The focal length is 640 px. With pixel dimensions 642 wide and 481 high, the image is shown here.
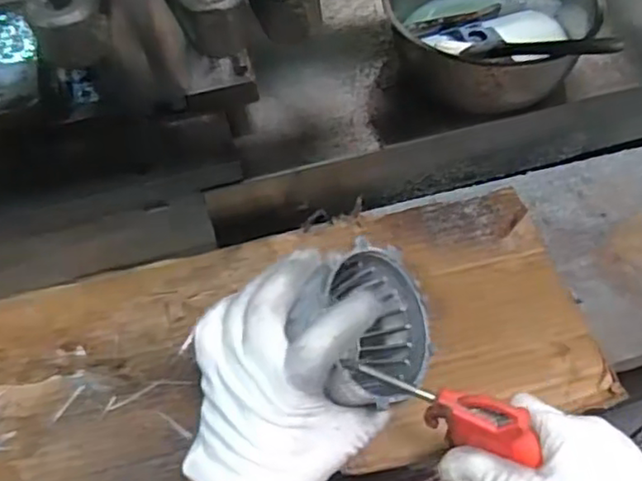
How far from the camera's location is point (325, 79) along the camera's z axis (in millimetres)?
595

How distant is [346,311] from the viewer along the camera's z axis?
0.35m

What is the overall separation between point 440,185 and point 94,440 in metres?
0.36

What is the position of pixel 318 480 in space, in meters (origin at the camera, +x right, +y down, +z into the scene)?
(-0.001, 0.140, 0.380)

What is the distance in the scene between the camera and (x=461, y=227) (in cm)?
55.7

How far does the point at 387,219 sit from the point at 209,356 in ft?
0.77

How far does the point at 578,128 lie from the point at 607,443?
34.7cm

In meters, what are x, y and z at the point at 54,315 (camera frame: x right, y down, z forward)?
(-0.208, 0.059, 0.524)

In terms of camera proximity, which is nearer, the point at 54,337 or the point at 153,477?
the point at 153,477

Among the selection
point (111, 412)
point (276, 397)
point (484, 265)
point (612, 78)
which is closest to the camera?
point (276, 397)

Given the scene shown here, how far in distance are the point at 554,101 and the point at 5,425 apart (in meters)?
0.51

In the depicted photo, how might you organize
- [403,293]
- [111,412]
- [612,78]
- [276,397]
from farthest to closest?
[612,78], [111,412], [403,293], [276,397]

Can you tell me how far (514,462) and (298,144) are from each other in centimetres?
31.5

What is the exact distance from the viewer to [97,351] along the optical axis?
513 millimetres

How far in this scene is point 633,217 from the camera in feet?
1.81

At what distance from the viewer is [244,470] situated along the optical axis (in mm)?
360

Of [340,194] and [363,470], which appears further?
[340,194]

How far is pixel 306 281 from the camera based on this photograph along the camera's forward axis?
38.1 centimetres

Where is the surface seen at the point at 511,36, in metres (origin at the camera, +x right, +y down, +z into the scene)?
(0.182, -0.195, 0.595)

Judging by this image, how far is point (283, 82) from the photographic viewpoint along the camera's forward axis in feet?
1.95

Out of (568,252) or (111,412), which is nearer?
(111,412)

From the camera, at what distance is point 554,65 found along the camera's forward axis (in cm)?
54.1
